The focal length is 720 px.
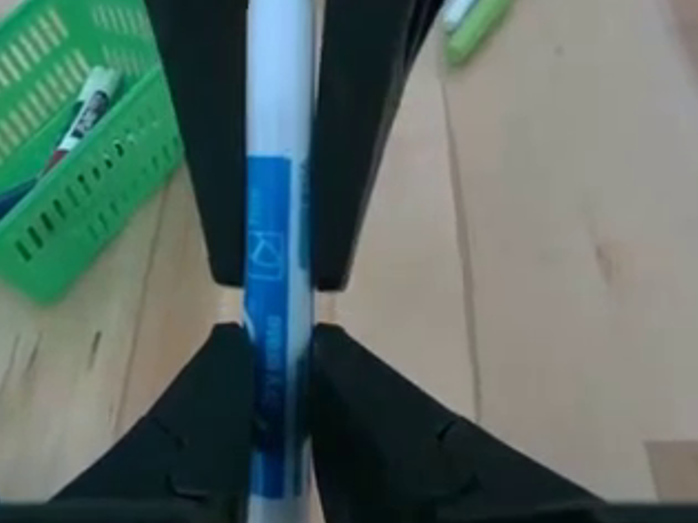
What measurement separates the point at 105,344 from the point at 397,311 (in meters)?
0.11

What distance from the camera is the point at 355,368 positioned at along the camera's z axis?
9.1cm

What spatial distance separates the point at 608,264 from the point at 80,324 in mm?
193

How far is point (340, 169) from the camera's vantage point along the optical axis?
100mm

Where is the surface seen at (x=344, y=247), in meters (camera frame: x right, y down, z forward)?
(-0.001, -0.002, 0.103)

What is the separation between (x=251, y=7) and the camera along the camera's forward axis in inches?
3.89

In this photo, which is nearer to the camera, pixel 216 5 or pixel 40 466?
pixel 216 5

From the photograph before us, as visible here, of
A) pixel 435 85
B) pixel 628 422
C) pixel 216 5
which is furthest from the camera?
pixel 435 85

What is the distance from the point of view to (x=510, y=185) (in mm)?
281

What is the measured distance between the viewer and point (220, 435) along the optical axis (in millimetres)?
70

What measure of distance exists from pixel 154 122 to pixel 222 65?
20.5 centimetres

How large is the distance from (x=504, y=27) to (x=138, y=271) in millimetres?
196

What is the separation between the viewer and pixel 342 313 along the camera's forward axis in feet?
0.85

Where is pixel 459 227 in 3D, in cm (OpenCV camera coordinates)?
(3.9, -1.3, 27.4)

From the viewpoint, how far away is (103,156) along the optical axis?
27.0 cm

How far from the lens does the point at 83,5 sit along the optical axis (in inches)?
13.40

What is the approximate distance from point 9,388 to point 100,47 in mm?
187

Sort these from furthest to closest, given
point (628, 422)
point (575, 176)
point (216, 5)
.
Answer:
1. point (575, 176)
2. point (628, 422)
3. point (216, 5)

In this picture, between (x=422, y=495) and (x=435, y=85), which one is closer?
(x=422, y=495)

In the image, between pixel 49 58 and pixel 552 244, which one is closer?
pixel 552 244

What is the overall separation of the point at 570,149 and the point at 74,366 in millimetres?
205

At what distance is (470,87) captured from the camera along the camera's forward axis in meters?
0.32

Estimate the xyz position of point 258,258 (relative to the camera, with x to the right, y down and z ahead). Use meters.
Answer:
(-0.013, 0.000, 0.098)
